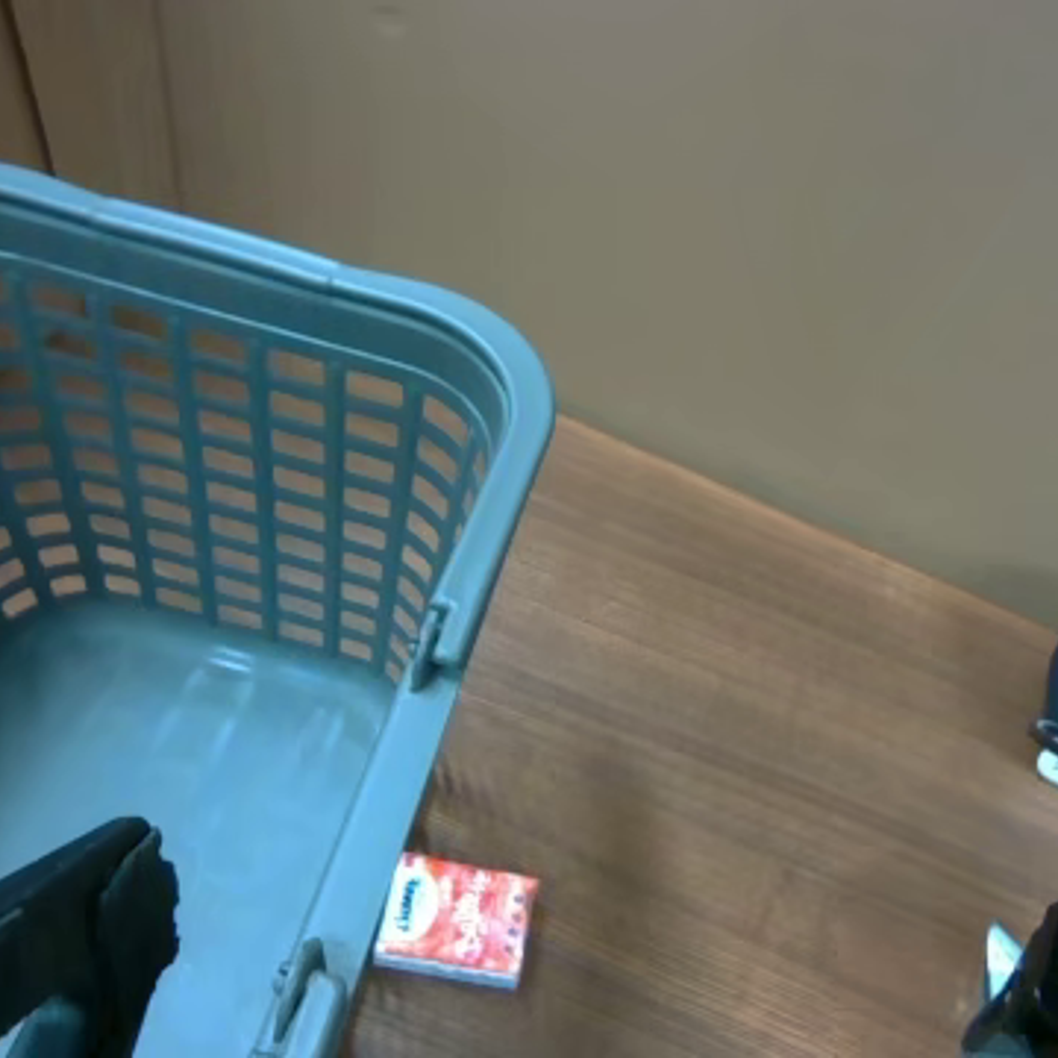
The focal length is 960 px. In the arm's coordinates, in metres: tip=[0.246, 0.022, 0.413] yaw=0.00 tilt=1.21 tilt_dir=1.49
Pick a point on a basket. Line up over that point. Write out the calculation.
Basket: at (130, 451)
Going straight down, the gripper lands: below the image
Error right in the image: about -0.195 m
Error up in the image: about 0.291 m
Image right, in the arm's axes = (cos(yaw), sin(yaw)) = (cos(0.00), sin(0.00)) = (1.000, 0.000)
Image up, in the arm's axes = (-sin(yaw), cos(yaw)) = (0.000, 1.000)
Move = error right * image right + error up * image up = -0.195 * (1.000, 0.000) + 0.291 * (0.000, 1.000) = (-0.195, 0.291) m
New position = tip + move = (0.246, 0.022) + (-0.195, 0.291) = (0.051, 0.313) m
Distance to move = sqrt((-0.195)^2 + 0.291^2) = 0.350 m
Already lined up (within 0.02 m)? 0.350 >= 0.02, so no
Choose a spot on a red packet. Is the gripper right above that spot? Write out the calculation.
Red packet: at (456, 921)
Going straight down, the gripper lands: below the image
Error right in the image: about -0.008 m
Error up in the image: about 0.137 m
Image right, in the arm's axes = (cos(yaw), sin(yaw)) = (cos(0.00), sin(0.00)) = (1.000, 0.000)
Image up, in the arm's axes = (-sin(yaw), cos(yaw)) = (0.000, 1.000)
Move = error right * image right + error up * image up = -0.008 * (1.000, 0.000) + 0.137 * (0.000, 1.000) = (-0.008, 0.137) m
New position = tip + move = (0.246, 0.022) + (-0.008, 0.137) = (0.238, 0.159) m
Distance to move = sqrt((-0.008)^2 + 0.137^2) = 0.137 m
Lined up (within 0.02 m)? 0.137 >= 0.02, so no
